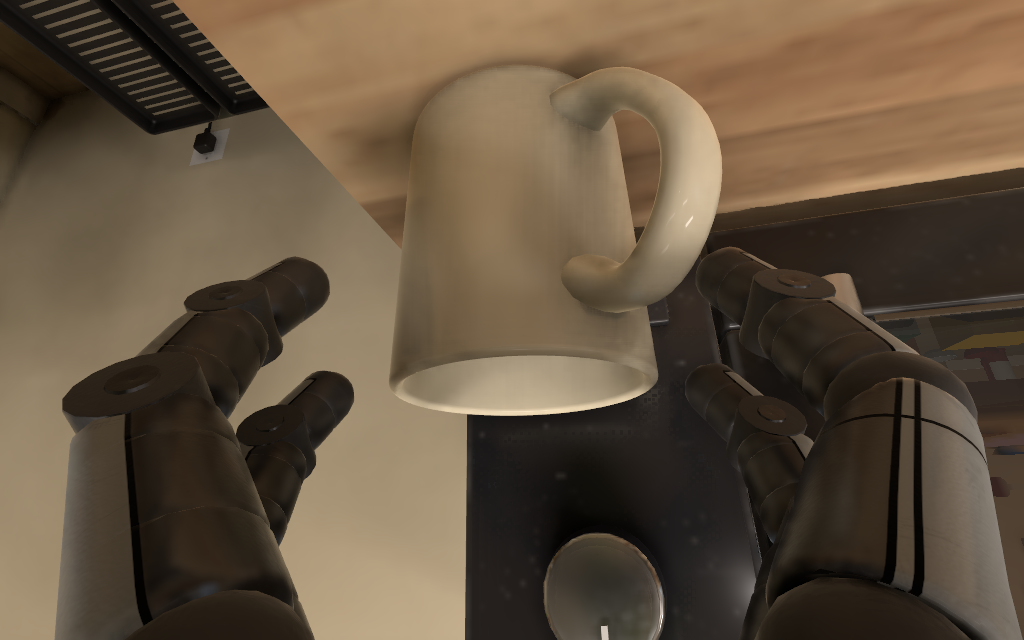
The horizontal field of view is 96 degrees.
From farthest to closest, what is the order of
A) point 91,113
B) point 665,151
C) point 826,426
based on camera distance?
point 91,113 → point 665,151 → point 826,426

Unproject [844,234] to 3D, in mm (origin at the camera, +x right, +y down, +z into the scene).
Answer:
(140, -36, 195)

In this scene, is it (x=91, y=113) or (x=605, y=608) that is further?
(x=91, y=113)

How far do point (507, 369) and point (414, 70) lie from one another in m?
0.11

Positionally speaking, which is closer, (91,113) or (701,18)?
(701,18)

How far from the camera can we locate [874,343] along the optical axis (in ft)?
0.26

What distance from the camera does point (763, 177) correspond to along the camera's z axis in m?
0.20

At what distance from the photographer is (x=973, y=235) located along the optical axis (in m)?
0.18

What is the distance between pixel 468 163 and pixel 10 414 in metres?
1.19

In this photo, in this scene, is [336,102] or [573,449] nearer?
[336,102]

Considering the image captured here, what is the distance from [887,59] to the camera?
0.480 ft

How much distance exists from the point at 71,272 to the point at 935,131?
4.377ft

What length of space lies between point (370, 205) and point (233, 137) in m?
1.01

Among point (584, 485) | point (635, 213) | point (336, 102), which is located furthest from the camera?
point (635, 213)

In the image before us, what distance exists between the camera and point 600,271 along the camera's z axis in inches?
4.20

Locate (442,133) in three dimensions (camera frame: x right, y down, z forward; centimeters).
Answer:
(-2.1, -5.6, 13.9)

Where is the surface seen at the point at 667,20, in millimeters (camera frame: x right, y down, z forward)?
(45, -86, 133)

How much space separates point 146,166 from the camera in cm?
103.2

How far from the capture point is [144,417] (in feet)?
0.21

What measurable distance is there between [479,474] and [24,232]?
4.644 feet

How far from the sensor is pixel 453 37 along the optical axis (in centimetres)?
13.6

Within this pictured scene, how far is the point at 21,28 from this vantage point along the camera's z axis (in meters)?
0.61

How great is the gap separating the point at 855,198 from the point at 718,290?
0.503ft
